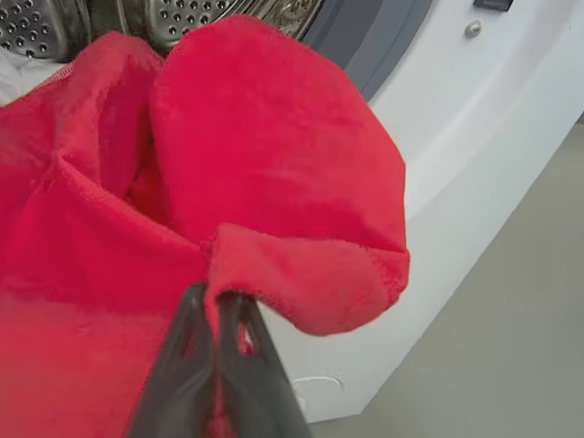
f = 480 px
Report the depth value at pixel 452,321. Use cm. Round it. 71
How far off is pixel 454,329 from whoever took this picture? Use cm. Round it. 70
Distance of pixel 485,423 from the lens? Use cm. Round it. 60
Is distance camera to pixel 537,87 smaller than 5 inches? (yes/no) no
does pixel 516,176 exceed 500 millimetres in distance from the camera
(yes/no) no
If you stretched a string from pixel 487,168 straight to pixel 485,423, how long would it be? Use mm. 418
